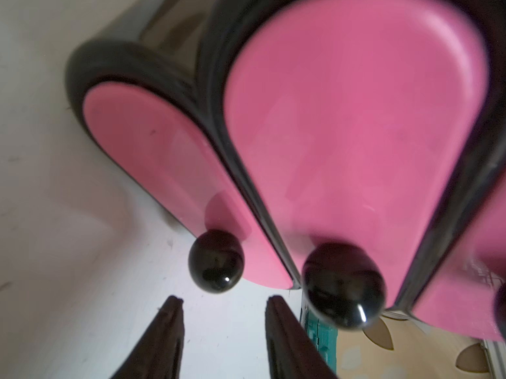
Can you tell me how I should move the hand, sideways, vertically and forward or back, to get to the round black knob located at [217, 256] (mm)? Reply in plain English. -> Reaching the round black knob located at [217, 256] means the fingers travel 4 mm to the left, 16 mm up and 11 mm forward.
